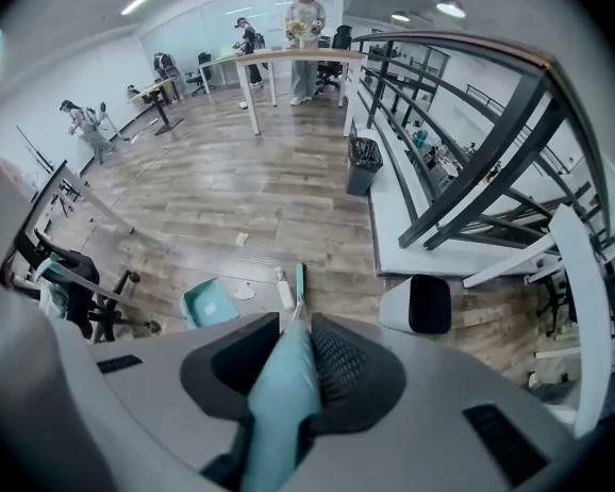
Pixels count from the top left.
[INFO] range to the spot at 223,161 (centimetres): 88
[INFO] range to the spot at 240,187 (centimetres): 78
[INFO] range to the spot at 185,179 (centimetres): 81
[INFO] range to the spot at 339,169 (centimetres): 85
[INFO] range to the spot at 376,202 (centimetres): 68
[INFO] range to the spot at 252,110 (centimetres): 82
